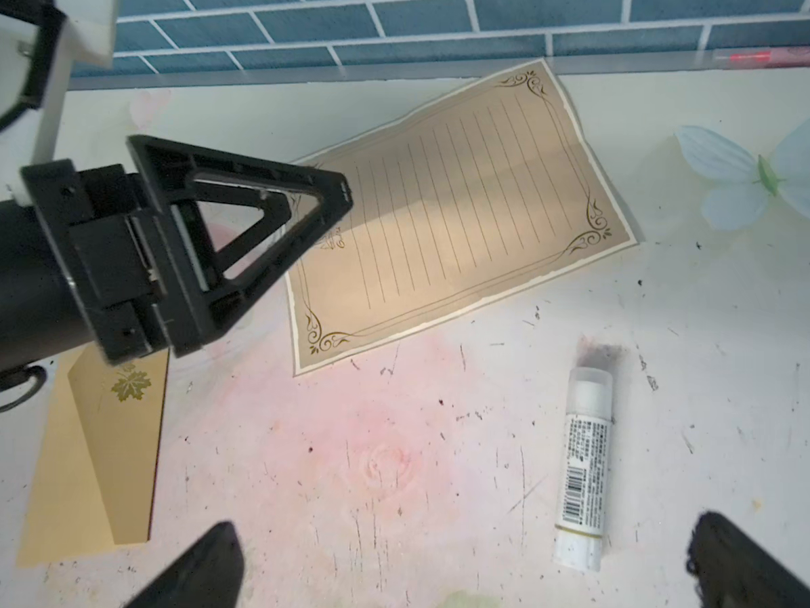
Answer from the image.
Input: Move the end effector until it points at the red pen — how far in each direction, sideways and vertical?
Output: right 258mm and up 74mm
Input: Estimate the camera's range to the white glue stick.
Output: 248mm
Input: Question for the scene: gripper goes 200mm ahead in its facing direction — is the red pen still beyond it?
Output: yes
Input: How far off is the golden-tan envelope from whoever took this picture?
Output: 347mm
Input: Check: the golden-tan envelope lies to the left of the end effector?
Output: yes
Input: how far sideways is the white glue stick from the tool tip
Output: right 69mm
